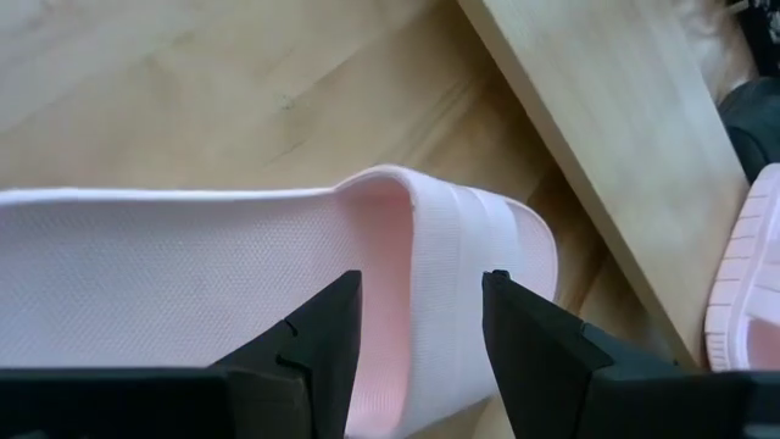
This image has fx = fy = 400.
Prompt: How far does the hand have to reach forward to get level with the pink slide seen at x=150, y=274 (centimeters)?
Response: Roughly 3.2 centimeters.

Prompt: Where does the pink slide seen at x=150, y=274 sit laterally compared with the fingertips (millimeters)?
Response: That's 99 millimeters to the left.

